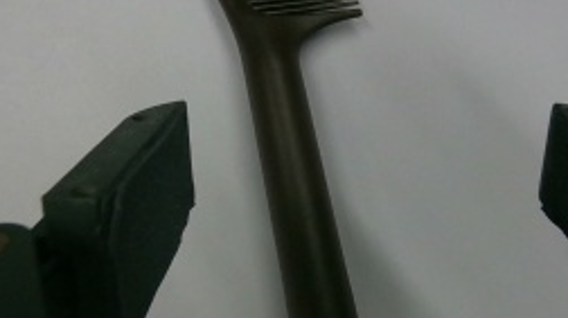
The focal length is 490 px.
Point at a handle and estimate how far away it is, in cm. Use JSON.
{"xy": [318, 298], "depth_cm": 13.5}
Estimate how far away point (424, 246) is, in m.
0.16
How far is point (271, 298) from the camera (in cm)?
14.9
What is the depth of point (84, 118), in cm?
16.2
